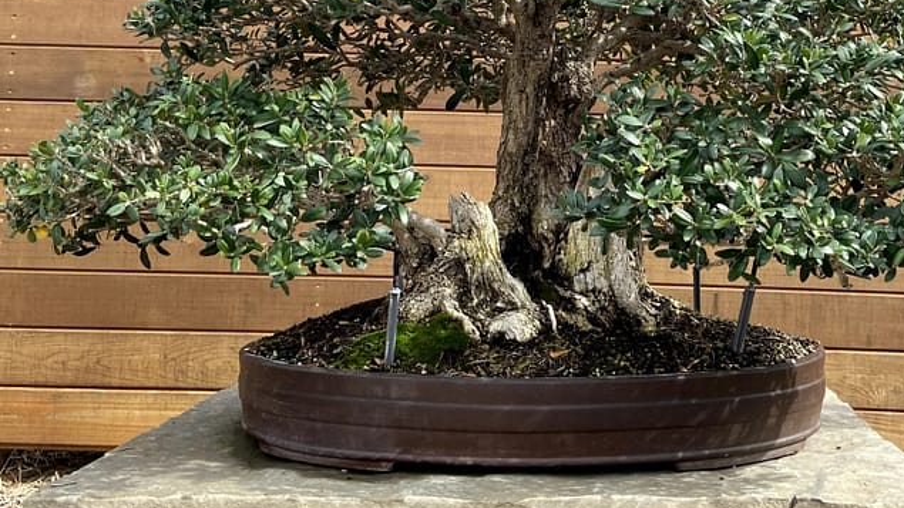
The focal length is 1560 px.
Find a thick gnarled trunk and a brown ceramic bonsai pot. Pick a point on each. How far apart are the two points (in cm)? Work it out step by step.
Thick gnarled trunk: pixel (524, 218), depth: about 176.2 cm
Brown ceramic bonsai pot: pixel (531, 414), depth: about 147.8 cm
Offset across the image: about 16.3 cm
Depth offset = 176.2 - 147.8 = 28.4 cm
Distance = sqrt(offset across the image^2 + depth offset^2) = sqrt(16.3^2 + 28.4^2) = 32.7 cm
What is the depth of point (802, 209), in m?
1.432
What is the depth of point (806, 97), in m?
1.551
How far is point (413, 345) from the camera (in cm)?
159.4
